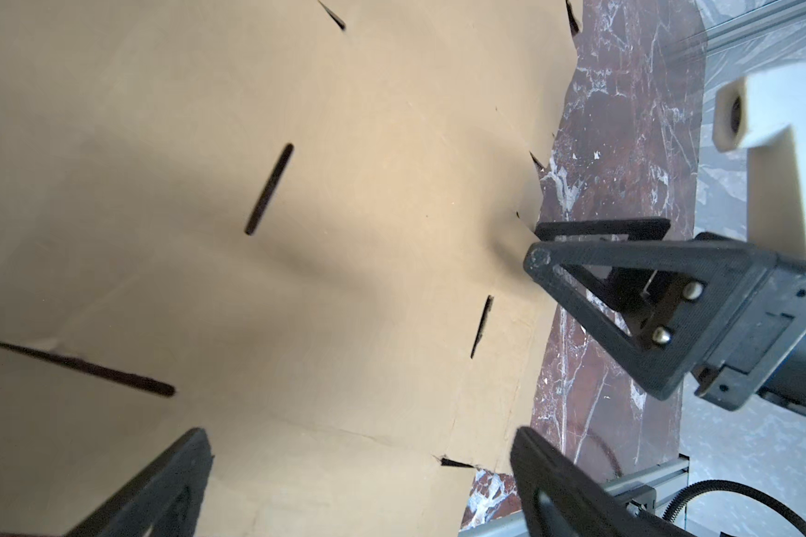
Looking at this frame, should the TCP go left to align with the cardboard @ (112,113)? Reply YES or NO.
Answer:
YES
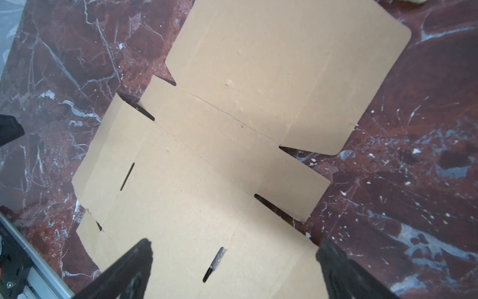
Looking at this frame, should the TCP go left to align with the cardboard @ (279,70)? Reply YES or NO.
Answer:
NO
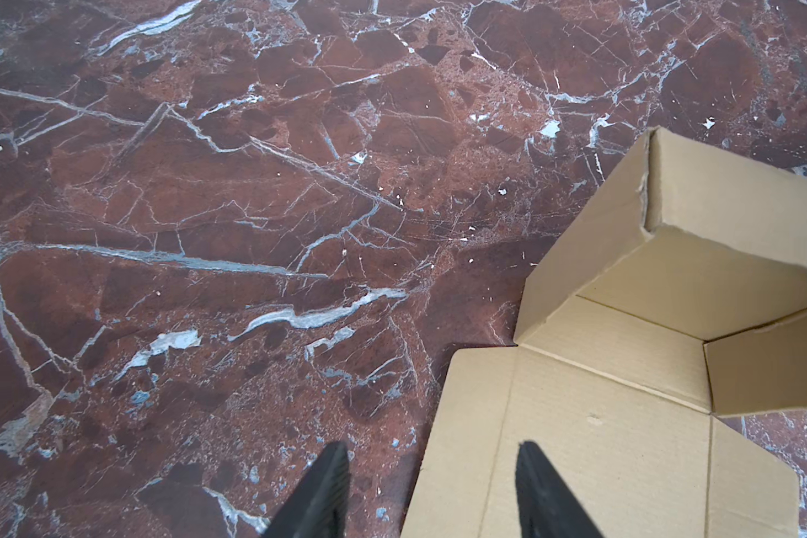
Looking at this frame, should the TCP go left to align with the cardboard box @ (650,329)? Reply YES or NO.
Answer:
NO
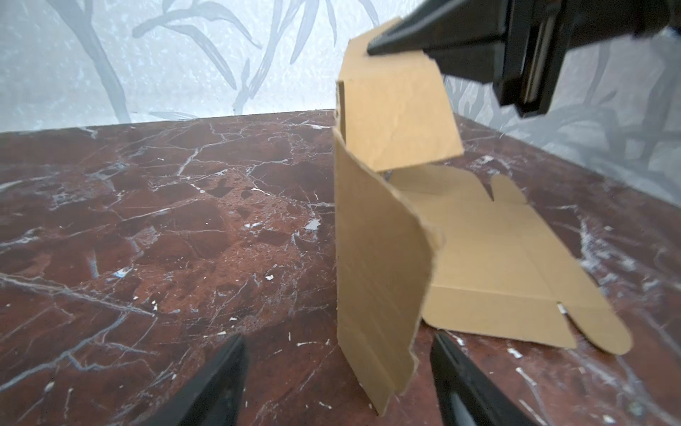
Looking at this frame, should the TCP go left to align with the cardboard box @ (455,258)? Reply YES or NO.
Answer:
NO
